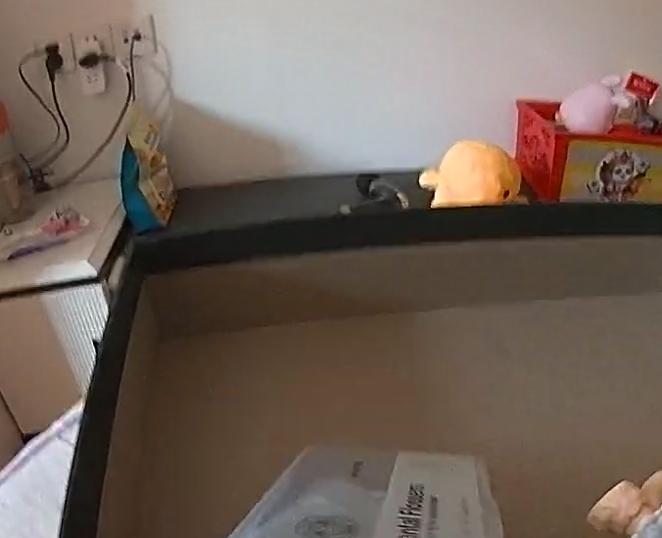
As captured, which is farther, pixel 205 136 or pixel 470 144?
pixel 205 136

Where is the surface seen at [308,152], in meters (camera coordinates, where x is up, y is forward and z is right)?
(0.247, 1.258, -0.046)

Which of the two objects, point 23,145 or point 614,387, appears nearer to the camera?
point 614,387

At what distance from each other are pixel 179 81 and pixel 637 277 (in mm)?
1055

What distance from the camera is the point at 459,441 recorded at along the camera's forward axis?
0.217m

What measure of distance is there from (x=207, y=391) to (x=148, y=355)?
29mm

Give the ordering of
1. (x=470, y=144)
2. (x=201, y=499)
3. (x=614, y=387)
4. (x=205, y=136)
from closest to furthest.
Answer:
1. (x=201, y=499)
2. (x=614, y=387)
3. (x=470, y=144)
4. (x=205, y=136)

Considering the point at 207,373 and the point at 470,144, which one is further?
the point at 470,144

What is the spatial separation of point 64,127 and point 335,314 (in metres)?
1.086

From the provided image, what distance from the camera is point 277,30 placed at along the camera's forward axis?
112.9cm

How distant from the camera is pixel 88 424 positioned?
0.540 feet

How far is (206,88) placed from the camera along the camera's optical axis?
3.853ft

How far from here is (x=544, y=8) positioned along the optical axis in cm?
112.7

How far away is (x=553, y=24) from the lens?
114.5 centimetres

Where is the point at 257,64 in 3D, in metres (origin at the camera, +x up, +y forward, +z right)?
(0.416, 1.159, -0.146)

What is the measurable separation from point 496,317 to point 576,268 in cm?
5.0

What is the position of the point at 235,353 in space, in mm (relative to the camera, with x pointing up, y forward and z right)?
(-37, 267, -43)

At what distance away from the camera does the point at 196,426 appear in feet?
0.749

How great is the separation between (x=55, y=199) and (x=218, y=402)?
1.061m

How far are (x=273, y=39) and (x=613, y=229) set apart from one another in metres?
0.993

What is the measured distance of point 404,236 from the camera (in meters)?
0.270

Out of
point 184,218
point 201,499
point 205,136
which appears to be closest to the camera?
point 201,499

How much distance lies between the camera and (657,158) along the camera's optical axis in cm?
107.8
